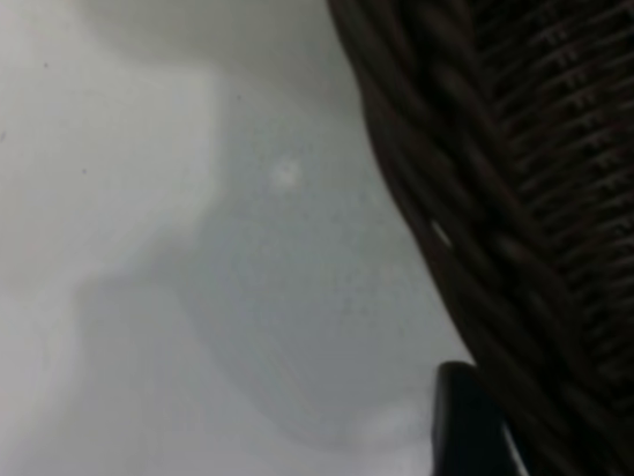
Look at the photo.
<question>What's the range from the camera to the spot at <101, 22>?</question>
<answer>The camera is 18.5 cm from the spot at <101, 22>.</answer>
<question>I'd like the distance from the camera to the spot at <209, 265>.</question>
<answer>It's 20.0 cm away.</answer>
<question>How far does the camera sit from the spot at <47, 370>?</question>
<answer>Somewhere near 20.0 cm.</answer>
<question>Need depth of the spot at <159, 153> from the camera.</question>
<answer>I'd estimate 19.3 cm.</answer>
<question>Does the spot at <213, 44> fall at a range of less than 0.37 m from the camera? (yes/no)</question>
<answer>yes</answer>
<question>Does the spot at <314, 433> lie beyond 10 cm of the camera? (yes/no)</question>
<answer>yes</answer>
